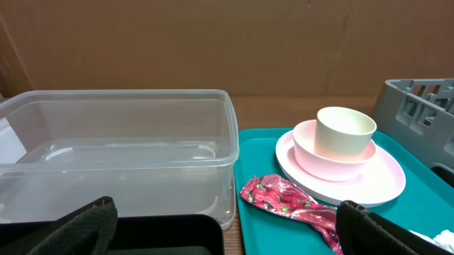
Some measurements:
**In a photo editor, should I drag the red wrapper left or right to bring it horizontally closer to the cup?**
right

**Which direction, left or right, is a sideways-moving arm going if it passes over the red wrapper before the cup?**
right

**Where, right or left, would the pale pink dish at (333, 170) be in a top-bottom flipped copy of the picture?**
right

